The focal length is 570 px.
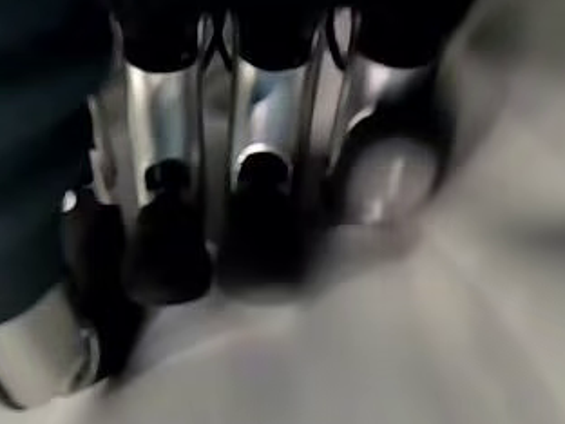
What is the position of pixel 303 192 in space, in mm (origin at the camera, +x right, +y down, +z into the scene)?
(4, -3, 110)

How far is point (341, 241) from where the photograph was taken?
106mm

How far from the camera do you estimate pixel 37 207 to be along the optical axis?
0.233 ft

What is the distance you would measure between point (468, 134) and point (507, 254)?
0.021 metres

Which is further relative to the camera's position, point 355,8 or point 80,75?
point 355,8

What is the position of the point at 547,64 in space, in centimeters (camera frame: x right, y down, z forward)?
(4.2, -2.3, 10.3)

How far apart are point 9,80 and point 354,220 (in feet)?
0.199

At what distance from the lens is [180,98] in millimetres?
98

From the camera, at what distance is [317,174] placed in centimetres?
10.9

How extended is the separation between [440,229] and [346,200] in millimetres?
15

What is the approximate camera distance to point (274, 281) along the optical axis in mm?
101

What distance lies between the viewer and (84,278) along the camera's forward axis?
10.6 centimetres

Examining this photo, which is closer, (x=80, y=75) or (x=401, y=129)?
(x=80, y=75)

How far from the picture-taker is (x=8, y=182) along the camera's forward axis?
0.066 metres

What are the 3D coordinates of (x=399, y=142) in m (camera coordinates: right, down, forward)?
(0.017, -0.010, 0.092)

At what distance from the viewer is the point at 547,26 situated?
0.104 metres

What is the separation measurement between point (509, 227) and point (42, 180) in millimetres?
64

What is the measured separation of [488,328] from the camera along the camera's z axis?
8.4 cm

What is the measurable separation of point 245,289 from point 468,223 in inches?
1.46
